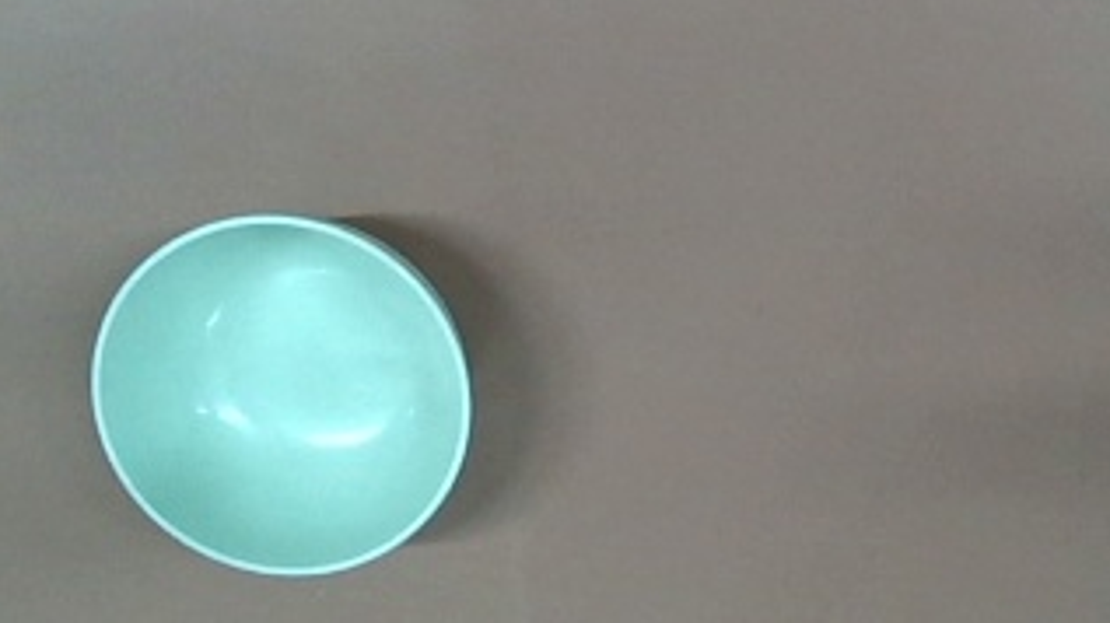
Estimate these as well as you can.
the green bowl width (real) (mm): 134
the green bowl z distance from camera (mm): 529
